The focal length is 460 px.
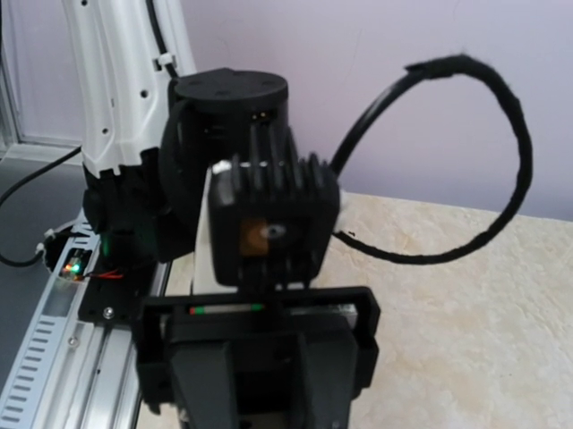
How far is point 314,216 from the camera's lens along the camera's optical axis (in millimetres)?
117

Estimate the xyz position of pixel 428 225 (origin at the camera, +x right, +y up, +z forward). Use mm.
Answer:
(213, -16, 648)

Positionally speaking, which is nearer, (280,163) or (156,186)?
(280,163)

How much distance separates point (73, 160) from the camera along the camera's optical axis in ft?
2.084

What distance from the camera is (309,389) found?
5.74 inches

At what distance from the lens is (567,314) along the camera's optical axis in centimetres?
55.3

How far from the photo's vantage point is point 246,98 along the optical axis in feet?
0.640

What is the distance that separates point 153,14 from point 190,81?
0.078 meters

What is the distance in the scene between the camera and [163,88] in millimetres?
273

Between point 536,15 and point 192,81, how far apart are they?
1.757 feet

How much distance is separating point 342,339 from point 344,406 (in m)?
0.025

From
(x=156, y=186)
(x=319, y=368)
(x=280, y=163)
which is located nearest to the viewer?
(x=280, y=163)

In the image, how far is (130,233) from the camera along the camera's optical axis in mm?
458

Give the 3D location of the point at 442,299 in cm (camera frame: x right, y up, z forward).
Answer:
(20.0, -10.6, 54.5)

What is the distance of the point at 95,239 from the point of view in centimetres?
53.9

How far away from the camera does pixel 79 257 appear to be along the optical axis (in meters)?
0.514

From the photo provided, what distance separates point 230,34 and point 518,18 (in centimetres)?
38.4

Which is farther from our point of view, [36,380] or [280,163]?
[36,380]

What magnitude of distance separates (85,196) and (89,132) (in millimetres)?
73

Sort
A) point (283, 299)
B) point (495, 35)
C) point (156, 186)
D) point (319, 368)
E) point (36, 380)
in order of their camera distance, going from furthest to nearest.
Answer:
point (495, 35), point (36, 380), point (156, 186), point (283, 299), point (319, 368)

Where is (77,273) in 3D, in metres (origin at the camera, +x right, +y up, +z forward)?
(-0.235, -0.067, 0.496)

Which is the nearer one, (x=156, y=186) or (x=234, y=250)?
(x=234, y=250)

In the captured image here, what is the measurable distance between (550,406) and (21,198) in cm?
70.7
